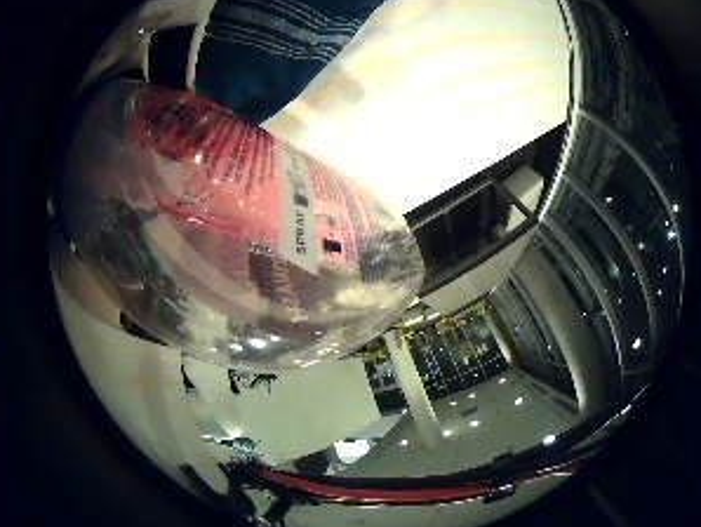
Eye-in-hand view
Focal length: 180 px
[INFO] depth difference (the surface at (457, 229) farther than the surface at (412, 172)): 119 cm
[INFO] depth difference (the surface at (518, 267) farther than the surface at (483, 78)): 264 cm
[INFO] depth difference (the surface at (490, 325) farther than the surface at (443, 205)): 261 cm
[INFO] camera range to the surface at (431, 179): 32 cm
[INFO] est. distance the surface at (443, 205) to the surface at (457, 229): 43 cm
